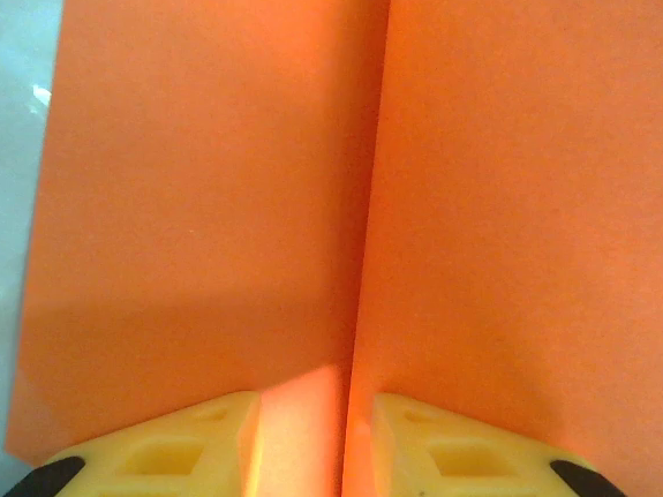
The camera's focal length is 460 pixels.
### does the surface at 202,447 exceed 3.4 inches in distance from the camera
Nope.

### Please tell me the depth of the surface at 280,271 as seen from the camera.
Roughly 3.1 inches.

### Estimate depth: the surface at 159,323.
The camera is 2.7 inches from the surface at 159,323.

